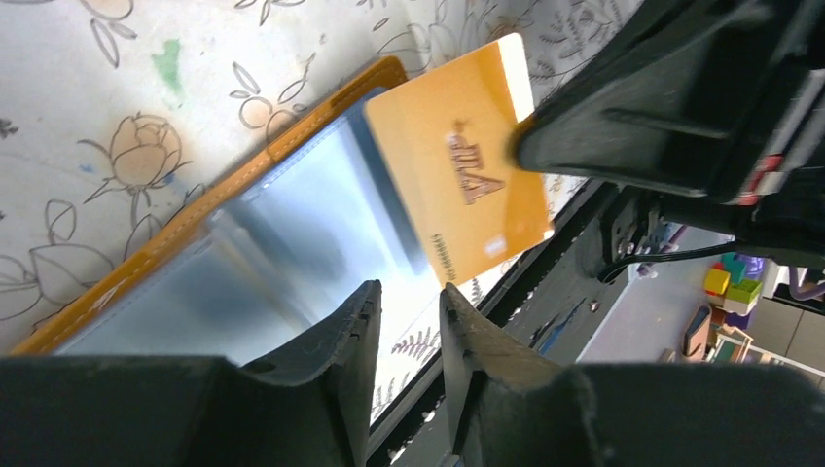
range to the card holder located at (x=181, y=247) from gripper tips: 0.073 metres
